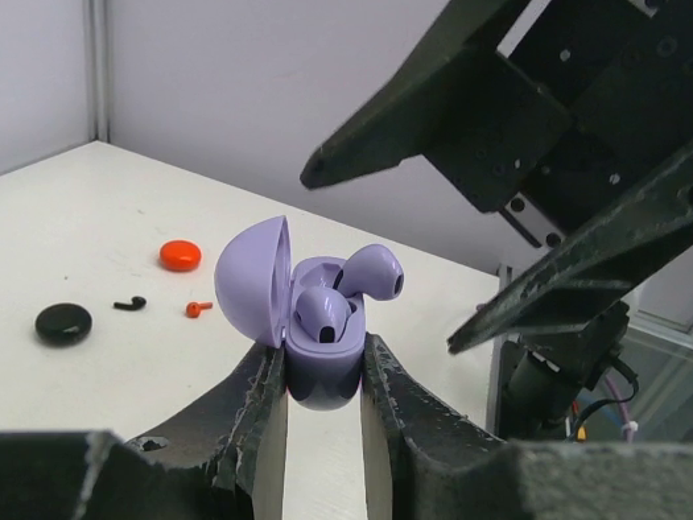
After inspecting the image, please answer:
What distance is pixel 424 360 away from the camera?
1.881 feet

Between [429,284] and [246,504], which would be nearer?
[246,504]

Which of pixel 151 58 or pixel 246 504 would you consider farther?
pixel 151 58

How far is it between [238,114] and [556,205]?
27.92 inches

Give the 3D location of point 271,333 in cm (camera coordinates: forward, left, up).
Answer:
(12.1, 1.8, -1.7)

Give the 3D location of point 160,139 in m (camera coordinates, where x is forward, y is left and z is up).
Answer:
(0.893, 0.323, 0.209)

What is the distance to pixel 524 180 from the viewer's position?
0.205 meters

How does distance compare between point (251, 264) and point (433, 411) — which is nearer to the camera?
point (433, 411)

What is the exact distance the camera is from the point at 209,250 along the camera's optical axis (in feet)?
2.171

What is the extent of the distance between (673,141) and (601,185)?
27 mm

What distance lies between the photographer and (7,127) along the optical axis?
0.727m

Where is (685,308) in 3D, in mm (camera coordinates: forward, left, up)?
(767, -495, -71)

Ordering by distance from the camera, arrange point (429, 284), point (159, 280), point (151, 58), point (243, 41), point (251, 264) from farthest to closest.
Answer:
point (151, 58), point (243, 41), point (429, 284), point (159, 280), point (251, 264)

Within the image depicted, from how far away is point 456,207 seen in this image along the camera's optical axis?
800 mm

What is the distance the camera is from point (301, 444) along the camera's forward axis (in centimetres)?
43.9

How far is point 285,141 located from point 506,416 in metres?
0.532

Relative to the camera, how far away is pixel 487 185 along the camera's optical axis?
212mm

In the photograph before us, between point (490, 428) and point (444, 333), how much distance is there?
0.144 m

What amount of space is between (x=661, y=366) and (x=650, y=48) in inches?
29.27

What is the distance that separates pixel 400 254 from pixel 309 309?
0.648 meters

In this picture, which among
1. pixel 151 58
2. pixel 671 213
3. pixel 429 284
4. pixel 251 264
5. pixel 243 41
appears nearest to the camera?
pixel 251 264

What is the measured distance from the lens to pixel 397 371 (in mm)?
111

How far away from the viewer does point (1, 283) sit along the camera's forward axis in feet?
1.714
